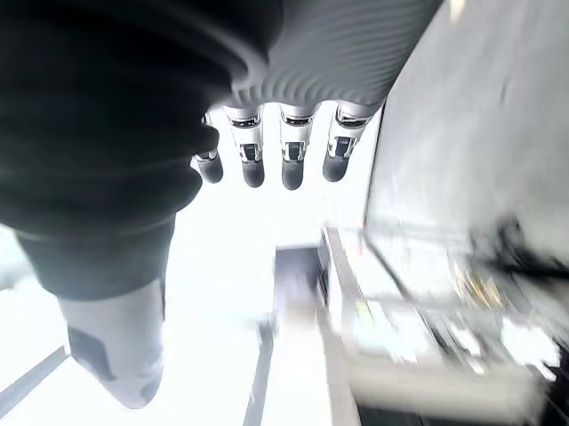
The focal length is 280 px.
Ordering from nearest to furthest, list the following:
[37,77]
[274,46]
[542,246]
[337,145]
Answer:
[37,77], [274,46], [337,145], [542,246]

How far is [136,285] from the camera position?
0.224 feet

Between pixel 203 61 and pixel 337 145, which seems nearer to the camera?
pixel 203 61

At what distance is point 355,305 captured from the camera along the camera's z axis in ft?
2.271

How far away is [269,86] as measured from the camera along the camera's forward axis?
7.4 cm

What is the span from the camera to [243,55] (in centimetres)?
5.3

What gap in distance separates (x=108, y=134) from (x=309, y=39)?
0.146ft

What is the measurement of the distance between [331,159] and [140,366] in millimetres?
137

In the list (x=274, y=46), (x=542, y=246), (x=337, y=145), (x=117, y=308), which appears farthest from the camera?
(x=542, y=246)

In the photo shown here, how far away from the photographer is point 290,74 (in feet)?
0.227

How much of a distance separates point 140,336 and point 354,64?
3.26 inches

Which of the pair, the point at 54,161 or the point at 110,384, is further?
the point at 110,384

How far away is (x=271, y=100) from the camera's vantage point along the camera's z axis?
0.084m

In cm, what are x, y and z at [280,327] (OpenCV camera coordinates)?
(3.2, 31.1, 87.7)

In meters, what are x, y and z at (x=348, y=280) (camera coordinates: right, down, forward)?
(0.213, 0.145, 0.760)

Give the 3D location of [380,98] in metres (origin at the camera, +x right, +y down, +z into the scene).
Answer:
(0.035, -0.041, 0.089)

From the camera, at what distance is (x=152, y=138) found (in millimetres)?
48

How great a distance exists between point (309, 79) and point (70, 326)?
9.9 cm

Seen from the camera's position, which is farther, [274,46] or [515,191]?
[515,191]

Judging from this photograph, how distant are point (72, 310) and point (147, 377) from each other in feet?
0.102

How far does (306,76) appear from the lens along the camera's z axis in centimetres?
7.0

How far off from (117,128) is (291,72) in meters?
0.044

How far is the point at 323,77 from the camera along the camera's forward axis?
0.070 meters
